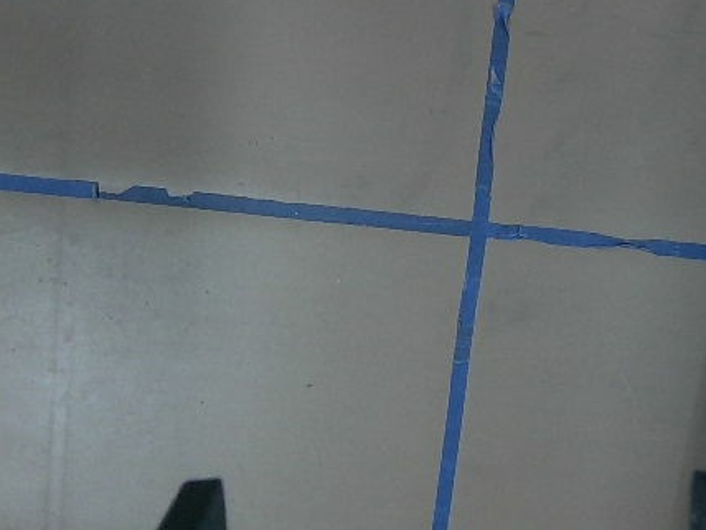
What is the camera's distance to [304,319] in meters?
0.483

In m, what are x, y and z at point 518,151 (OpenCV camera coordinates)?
(0.100, -0.069, 0.457)

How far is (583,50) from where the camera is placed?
0.443 meters

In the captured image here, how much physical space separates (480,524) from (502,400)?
8.6 centimetres

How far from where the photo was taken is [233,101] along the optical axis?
455 mm

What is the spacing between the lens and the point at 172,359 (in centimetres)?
49.0

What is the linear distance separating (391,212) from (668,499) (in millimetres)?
263

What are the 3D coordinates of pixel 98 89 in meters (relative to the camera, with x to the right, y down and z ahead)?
(-0.150, -0.103, 0.456)

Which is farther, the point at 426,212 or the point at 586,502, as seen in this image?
the point at 586,502

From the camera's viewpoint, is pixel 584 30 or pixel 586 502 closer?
pixel 584 30

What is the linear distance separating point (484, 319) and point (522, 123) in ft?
0.406

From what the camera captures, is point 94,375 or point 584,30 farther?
point 94,375

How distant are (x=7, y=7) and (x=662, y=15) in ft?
1.258

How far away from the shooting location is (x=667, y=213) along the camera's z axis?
1.515 ft

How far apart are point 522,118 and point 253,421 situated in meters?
0.253

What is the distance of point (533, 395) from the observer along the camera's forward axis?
19.25 inches

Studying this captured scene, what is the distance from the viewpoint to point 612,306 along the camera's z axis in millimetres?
475

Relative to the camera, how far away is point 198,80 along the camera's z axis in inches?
17.85

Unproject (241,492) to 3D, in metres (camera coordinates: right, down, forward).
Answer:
(-0.071, 0.146, 0.508)

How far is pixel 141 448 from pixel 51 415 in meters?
0.059

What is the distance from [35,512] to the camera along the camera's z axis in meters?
0.514
